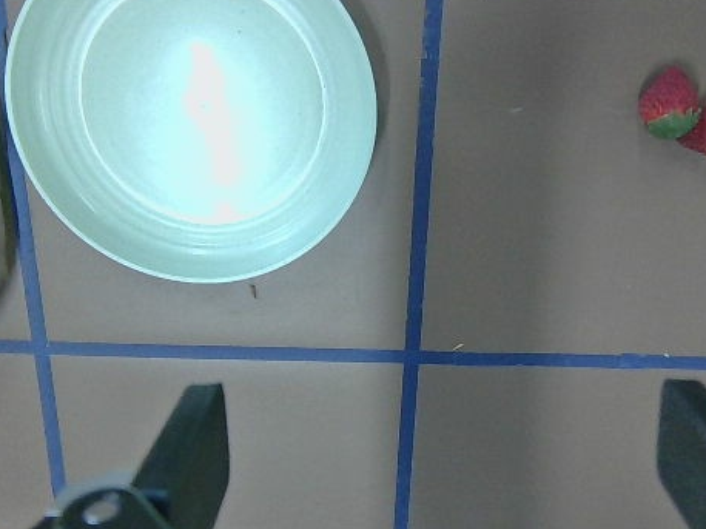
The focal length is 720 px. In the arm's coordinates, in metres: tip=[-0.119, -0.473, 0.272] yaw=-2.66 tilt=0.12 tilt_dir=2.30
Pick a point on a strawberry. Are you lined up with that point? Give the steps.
Strawberry: pixel (666, 104)
Spot straight below the gripper: (405, 137)
Error right in the picture ~ 0.141 m
Error up in the picture ~ 0.020 m
Picture right, in the arm's axes = (cos(yaw), sin(yaw)) = (cos(-2.66), sin(-2.66)) = (-0.886, -0.463)
Picture up, in the arm's axes = (-sin(yaw), cos(yaw)) = (0.463, -0.886)
Move = error right * picture right + error up * picture up = 0.141 * (-0.886, -0.463) + 0.020 * (0.463, -0.886) = (-0.116, -0.083) m
New position = tip + move = (-0.119, -0.473) + (-0.116, -0.083) = (-0.235, -0.556) m
Distance to move = sqrt((-0.116)**2 + (-0.083)**2) = 0.143 m
Lined up (within 0.02 m)? 0.143 >= 0.02, so no
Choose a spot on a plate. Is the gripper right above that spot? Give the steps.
Plate: pixel (190, 80)
Spot straight below the gripper: (405, 137)
Error right in the picture ~ -0.119 m
Error up in the picture ~ 0.036 m
Picture right, in the arm's axes = (cos(yaw), sin(yaw)) = (cos(-2.66), sin(-2.66)) = (-0.886, -0.463)
Picture up, in the arm's axes = (-sin(yaw), cos(yaw)) = (0.463, -0.886)
Move = error right * picture right + error up * picture up = -0.119 * (-0.886, -0.463) + 0.036 * (0.463, -0.886) = (0.122, 0.023) m
New position = tip + move = (-0.119, -0.473) + (0.122, 0.023) = (0.003, -0.450) m
Distance to move = sqrt(0.122**2 + 0.023**2) = 0.124 m
Lined up (within 0.02 m)? 0.124 >= 0.02, so no
